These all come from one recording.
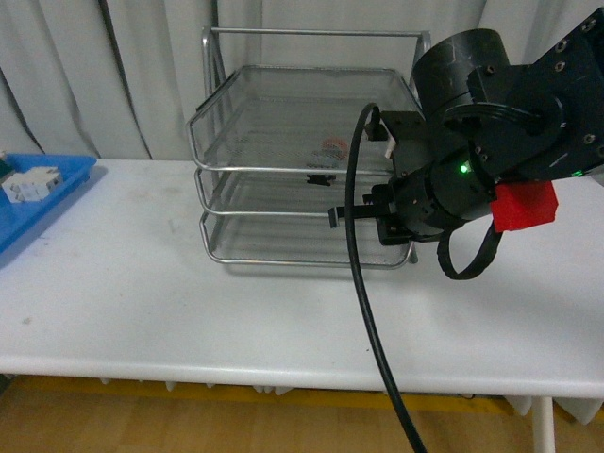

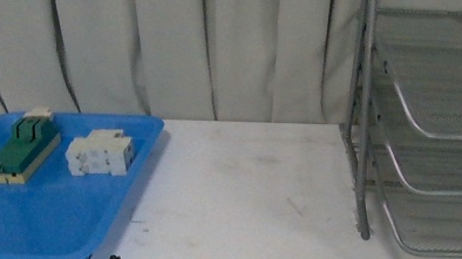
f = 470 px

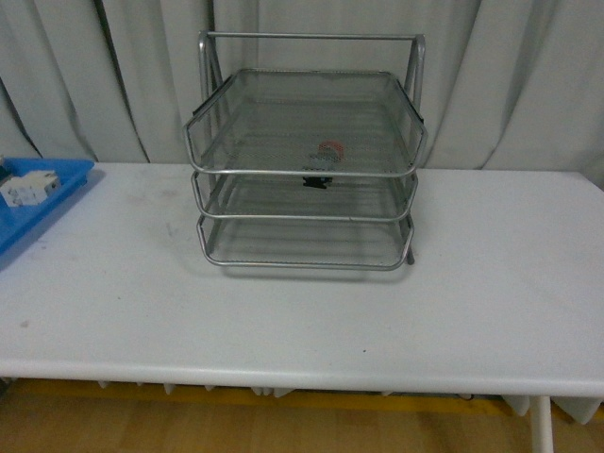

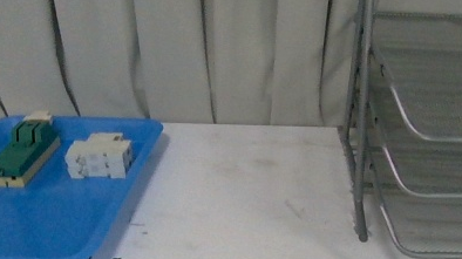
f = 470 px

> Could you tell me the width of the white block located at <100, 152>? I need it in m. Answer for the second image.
0.09 m
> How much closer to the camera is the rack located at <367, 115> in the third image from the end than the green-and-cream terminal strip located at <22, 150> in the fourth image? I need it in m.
0.10 m
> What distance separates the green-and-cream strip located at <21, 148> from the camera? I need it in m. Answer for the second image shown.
0.62 m
